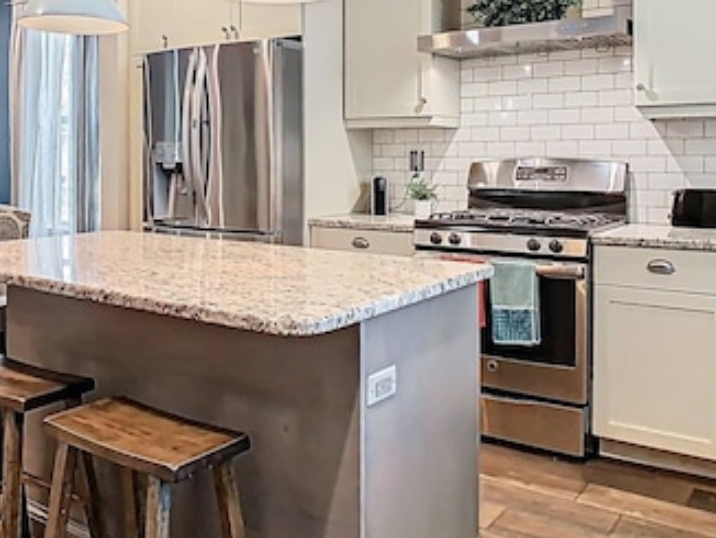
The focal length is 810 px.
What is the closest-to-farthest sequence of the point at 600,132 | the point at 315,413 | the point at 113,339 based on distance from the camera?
the point at 315,413, the point at 113,339, the point at 600,132

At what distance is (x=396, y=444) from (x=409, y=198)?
2.41 m

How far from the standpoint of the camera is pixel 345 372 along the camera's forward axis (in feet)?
6.12

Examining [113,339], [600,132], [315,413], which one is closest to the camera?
[315,413]

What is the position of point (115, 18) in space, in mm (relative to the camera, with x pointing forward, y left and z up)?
(2859, 906, 933)

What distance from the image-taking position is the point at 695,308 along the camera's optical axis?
10.1ft

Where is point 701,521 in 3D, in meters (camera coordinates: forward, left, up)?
(2.90, -1.13, -0.82)

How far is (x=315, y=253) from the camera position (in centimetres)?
254

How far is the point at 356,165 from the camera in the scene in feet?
14.1

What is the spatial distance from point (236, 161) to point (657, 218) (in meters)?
1.94

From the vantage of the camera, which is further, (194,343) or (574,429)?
(574,429)

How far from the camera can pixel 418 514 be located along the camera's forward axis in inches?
83.7

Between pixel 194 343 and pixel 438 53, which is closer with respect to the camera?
pixel 194 343

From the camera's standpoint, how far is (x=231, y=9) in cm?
398

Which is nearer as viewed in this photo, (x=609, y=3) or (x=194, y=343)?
(x=194, y=343)

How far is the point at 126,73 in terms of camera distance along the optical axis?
4.44 m

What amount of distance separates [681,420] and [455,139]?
170 centimetres

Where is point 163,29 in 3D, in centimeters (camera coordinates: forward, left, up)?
(423, 106, 131)

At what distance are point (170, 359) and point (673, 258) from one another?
6.31 feet

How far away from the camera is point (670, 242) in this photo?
10.1 feet

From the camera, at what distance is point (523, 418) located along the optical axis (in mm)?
3454

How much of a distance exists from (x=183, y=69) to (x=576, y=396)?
2.41 meters

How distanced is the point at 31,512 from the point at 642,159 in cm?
285
